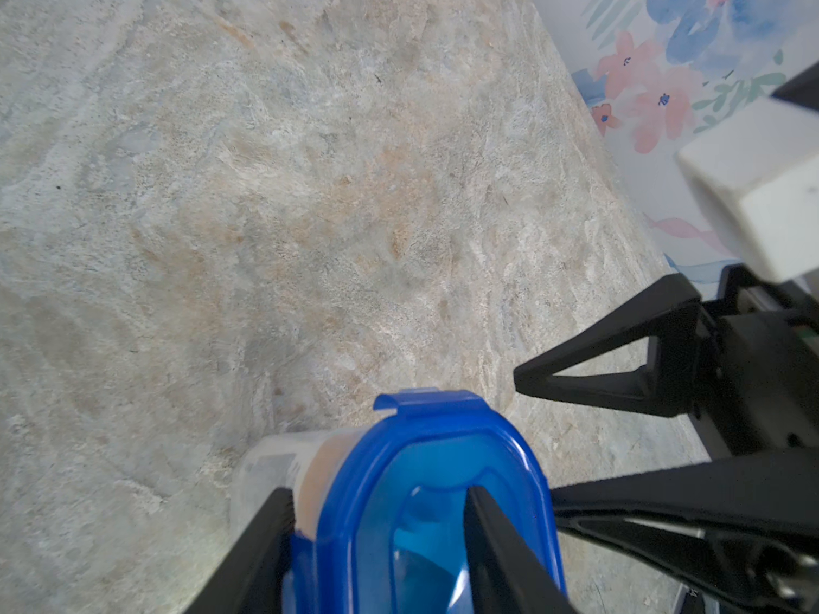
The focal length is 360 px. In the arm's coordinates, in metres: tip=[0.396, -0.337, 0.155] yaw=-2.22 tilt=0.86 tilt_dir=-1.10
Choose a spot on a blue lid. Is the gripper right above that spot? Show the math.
Blue lid: at (390, 563)
Going straight down, the gripper lands at: (381, 500)
Gap right in the picture ≈ 0.000 m
Gap up in the picture ≈ -0.011 m
Picture right, in the arm's axes = (cos(yaw), sin(yaw)) = (cos(-2.22), sin(-2.22)) = (-0.605, -0.797)
Picture up, in the arm's axes = (-sin(yaw), cos(yaw)) = (0.797, -0.605)
Move = gap right × picture right + gap up × picture up = 0.000 × (-0.605, -0.797) + (-0.011) × (0.797, -0.605) = (-0.009, 0.007) m
Goal = tip + move = (0.396, -0.337) + (-0.009, 0.007) = (0.387, -0.330) m
Distance to move = √((-0.009)² + 0.007²) = 0.011 m
Lined up (within 0.02 m)? 0.011 < 0.02, so yes
